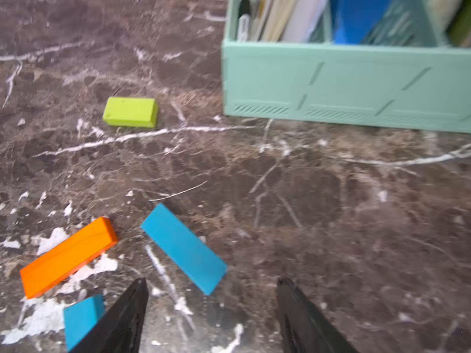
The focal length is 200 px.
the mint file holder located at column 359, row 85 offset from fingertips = right 13 cm, up 8 cm, forward 13 cm
